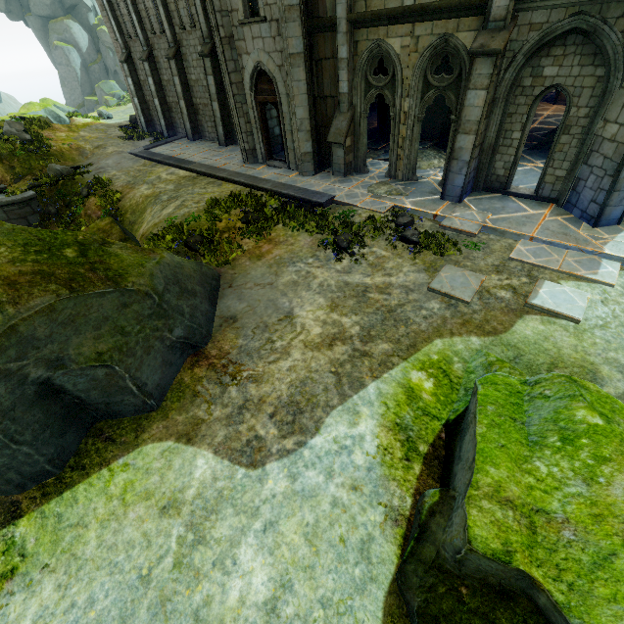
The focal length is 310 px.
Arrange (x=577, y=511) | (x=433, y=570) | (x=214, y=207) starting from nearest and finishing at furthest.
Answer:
(x=577, y=511), (x=433, y=570), (x=214, y=207)

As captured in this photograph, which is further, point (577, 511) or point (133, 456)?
point (133, 456)

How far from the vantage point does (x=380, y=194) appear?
37.5 ft

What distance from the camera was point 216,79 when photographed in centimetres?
1671

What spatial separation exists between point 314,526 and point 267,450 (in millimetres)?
1379

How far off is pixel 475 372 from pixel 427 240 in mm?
4364

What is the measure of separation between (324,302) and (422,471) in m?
4.36

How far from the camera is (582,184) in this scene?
8688 millimetres

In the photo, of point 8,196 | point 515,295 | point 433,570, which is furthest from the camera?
point 8,196

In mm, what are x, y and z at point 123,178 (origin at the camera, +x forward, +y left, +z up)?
(16544, 9906, 7024)

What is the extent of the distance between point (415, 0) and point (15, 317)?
12.4 meters

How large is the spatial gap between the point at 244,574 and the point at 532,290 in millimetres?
7711

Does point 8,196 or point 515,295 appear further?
point 8,196

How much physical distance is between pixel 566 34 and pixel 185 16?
17.7 meters

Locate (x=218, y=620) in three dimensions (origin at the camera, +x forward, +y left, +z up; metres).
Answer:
(3.87, 1.14, -3.80)

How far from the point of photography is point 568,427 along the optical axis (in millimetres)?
3992

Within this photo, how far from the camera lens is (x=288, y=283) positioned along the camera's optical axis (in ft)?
28.8

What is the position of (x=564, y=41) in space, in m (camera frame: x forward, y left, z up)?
(7.73, -6.26, 6.69)

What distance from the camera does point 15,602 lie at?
4.19m

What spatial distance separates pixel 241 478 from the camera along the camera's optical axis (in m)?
5.07

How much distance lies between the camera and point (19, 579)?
4.38 metres

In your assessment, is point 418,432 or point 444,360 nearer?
point 418,432

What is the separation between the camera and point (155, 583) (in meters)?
4.20
